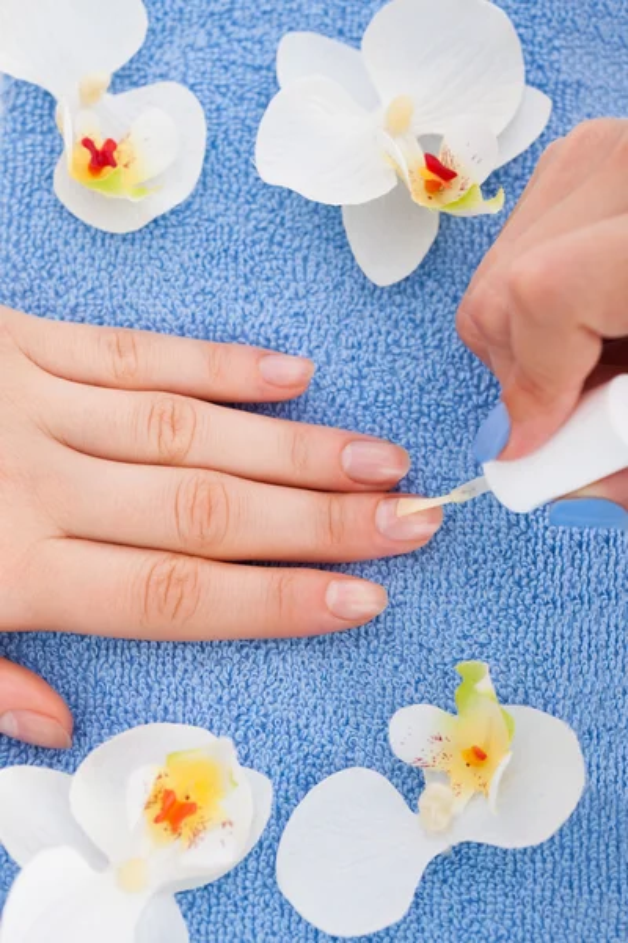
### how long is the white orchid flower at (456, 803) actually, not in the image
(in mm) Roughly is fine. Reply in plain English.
Measured along its longest side, the white orchid flower at (456, 803) is about 67 mm.

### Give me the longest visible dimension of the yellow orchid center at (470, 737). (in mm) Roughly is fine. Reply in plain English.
Judging from the image, the yellow orchid center at (470, 737) is about 29 mm long.

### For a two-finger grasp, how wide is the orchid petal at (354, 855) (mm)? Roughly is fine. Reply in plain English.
The orchid petal at (354, 855) is approximately 35 mm in width.

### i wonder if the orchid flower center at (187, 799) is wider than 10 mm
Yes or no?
yes

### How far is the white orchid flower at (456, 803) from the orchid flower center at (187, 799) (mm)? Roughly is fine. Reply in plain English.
Straight-line distance, the white orchid flower at (456, 803) to the orchid flower center at (187, 799): 55 mm.

